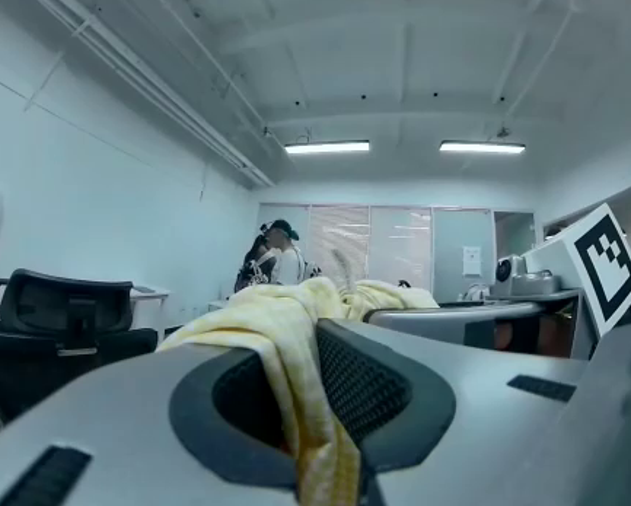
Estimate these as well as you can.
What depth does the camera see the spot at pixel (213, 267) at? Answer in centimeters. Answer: 335.9 centimeters
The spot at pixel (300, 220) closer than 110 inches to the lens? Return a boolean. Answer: false
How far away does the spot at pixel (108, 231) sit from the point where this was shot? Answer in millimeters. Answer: 1650 millimeters
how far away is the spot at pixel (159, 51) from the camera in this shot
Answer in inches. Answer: 58.4 inches
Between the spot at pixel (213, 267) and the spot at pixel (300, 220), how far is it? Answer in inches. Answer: 66.6 inches
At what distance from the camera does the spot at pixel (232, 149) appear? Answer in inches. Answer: 103.0 inches
